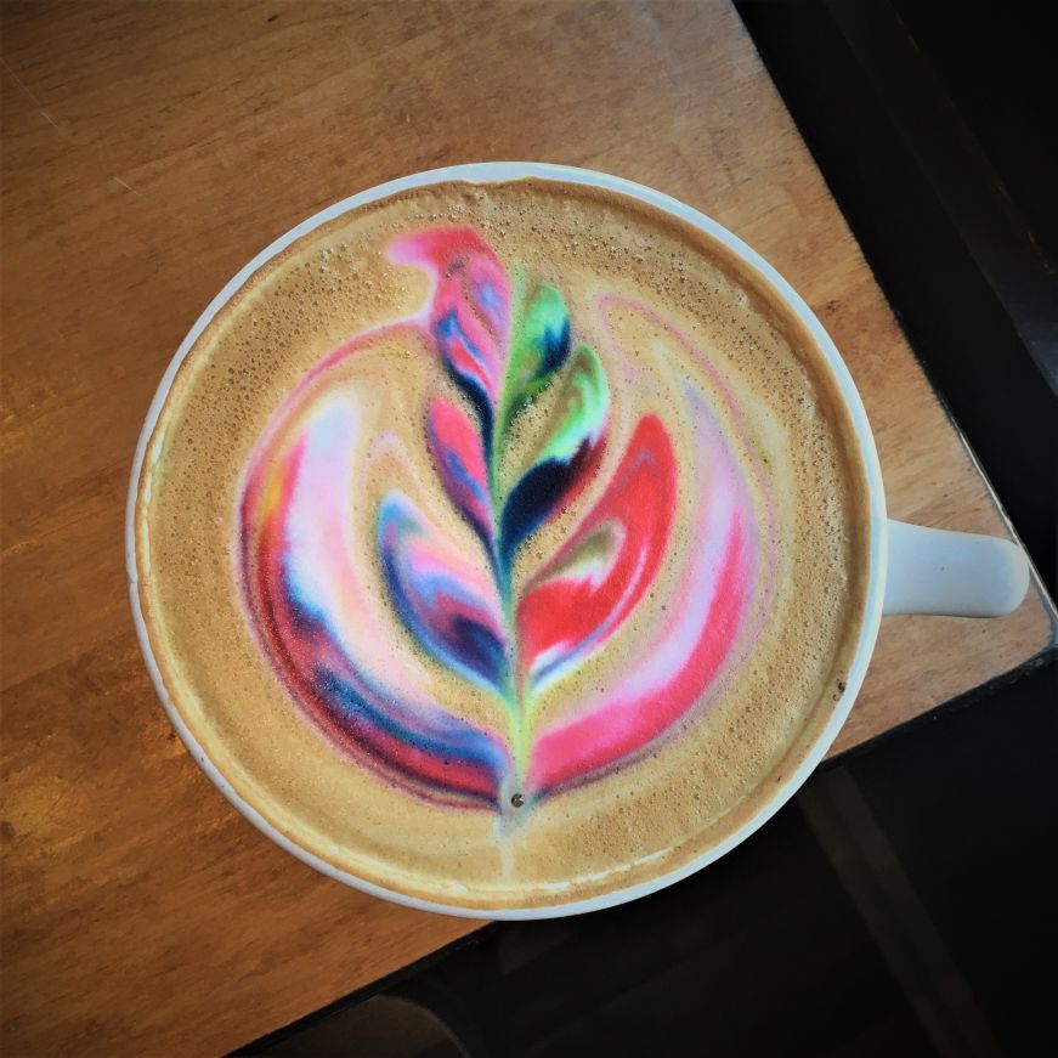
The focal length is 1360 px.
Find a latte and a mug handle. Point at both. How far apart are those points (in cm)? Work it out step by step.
Latte: pixel (507, 544), depth ≈ 19.6 cm
Mug handle: pixel (952, 573), depth ≈ 19.8 cm
Difference across the image ≈ 6.5 cm
Depth difference = 19.8 - 19.6 = 0.2 cm
Straight-line distance = sqrt(difference across the image^2 + depth difference^2) = sqrt(6.5^2 + 0.2^2) = 6.5 cm
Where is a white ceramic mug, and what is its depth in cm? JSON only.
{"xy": [890, 581], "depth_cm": 19.8}
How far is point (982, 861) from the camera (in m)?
0.231
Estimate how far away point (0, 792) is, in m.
0.220
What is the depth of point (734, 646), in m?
0.195
